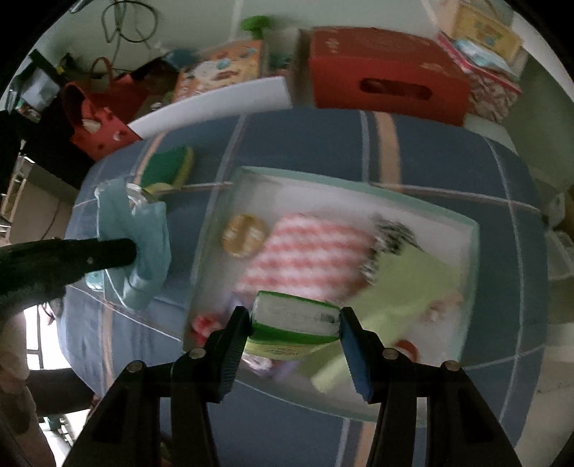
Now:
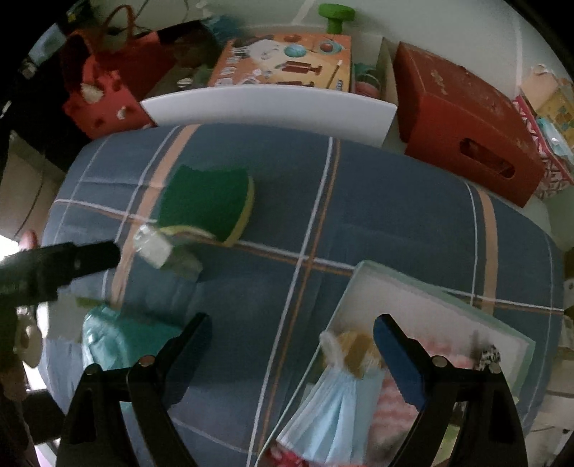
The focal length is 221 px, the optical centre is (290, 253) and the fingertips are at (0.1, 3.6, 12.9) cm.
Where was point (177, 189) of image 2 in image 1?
[150, 168]
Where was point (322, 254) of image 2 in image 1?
[229, 179]
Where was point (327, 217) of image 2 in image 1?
[235, 158]
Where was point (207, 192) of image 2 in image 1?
[165, 163]
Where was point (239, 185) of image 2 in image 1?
[181, 153]
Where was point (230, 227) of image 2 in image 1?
[175, 176]
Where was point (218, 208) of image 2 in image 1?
[169, 169]
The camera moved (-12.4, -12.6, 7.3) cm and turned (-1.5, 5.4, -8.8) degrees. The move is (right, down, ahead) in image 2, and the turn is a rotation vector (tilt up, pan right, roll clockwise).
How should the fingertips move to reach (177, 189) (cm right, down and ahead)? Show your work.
In image 1: (150, 168)
Lens distortion: too large to triangulate
Estimated depth ≈ 20.1 cm
Right of the camera ≈ -11.7 cm
Down from the camera ≈ -6.7 cm
Offset = (right, down, depth) - fingertips = (-11.7, -6.7, 20.1) - (0.1, 3.6, 12.9) = (-11.8, -10.3, 7.2) cm
Is that point where the fingertips would close? no
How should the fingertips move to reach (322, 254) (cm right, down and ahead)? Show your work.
In image 1: (229, 179)
Lens distortion: small
Corrected for the turn = (229, 179) rotated by (1.5, -5.4, 8.8) degrees = (218, 160)
Disparity in x = 218 - 322 = -104 px
Pixels from centre = 218 - 290 = -72 px
Depth = (focal length · move right - pixels from centre · move ahead) / disparity = (221 · (-12.4) - (-72) · 7.3) / (-104) = (-2740.4 - (-525.6)) / (-104) = -2214.8 / (-104) = 21.3 cm
Right of the camera = (x - centre x) · depth / focal length = (322 - 290) · 21.3 / 221 = 3.1 cm
Down from the camera = (y - centre y) · depth / focal length = (254 - 253) · 21.3 / 221 = 0.1 cm
Offset = (right, down, depth) - fingertips = (3.1, 0.1, 21.3) - (0.1, 3.6, 12.9) = (3.0, -3.5, 8.4) cm
Is that point where the fingertips would close? no
